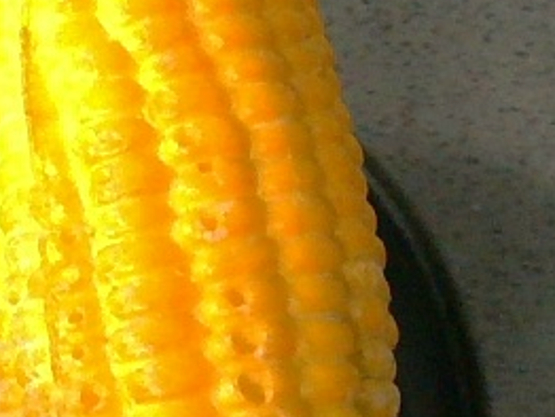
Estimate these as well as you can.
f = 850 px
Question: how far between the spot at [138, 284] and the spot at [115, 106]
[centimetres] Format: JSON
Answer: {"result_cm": 1.8}

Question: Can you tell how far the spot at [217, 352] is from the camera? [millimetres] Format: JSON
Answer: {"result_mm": 73}

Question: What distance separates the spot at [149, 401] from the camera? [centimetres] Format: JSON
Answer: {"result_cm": 7.1}

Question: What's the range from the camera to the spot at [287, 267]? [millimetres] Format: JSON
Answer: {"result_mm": 78}

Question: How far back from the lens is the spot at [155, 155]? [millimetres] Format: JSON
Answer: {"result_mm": 79}

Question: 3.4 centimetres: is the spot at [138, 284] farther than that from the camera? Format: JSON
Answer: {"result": true}

